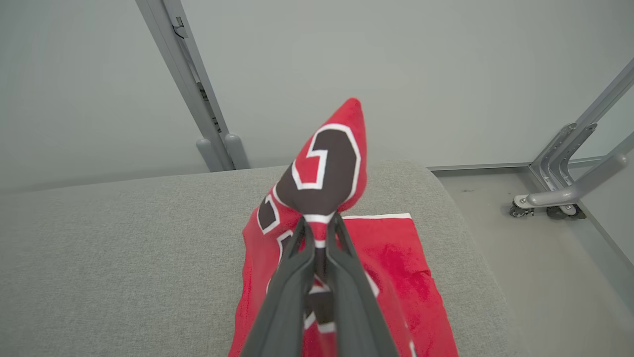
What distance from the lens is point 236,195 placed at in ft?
1.180

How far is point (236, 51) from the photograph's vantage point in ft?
1.567

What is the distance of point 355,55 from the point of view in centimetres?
49.7

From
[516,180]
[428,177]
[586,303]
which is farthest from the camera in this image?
[516,180]

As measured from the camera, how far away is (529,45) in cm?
49.3

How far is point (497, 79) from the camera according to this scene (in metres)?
0.554

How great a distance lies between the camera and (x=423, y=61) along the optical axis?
51.3 cm

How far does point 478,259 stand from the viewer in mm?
310

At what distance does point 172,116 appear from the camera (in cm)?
56.9

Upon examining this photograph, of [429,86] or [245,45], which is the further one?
[429,86]

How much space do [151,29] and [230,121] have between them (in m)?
0.225

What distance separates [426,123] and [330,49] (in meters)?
0.323

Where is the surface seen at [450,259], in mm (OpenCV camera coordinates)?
(168, 77, 307)

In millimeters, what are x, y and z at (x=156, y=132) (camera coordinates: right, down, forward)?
(-399, -163, 599)

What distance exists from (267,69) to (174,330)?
485 millimetres

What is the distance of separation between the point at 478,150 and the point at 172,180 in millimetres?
809

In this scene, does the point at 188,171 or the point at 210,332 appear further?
the point at 188,171

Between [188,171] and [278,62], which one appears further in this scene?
[188,171]

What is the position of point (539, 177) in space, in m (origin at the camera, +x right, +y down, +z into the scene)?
(0.715, -0.068, 0.765)

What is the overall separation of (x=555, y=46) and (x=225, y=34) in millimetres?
686

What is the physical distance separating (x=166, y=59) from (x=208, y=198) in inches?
12.93

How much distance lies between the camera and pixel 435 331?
0.228 meters

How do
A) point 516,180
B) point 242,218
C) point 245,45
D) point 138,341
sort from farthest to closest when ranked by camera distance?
point 516,180 → point 245,45 → point 242,218 → point 138,341
